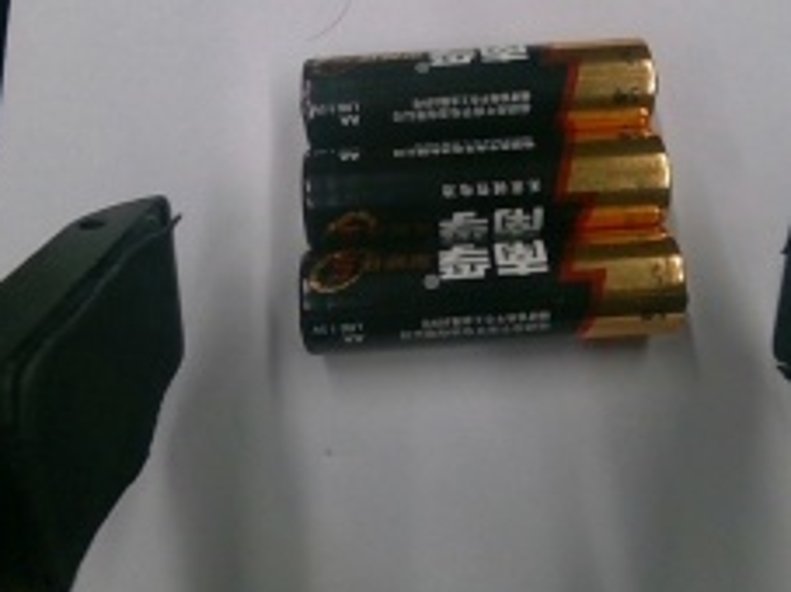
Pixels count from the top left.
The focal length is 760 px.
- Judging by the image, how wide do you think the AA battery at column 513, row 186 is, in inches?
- 0.5 in
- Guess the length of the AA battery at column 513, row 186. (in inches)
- 1.9 in
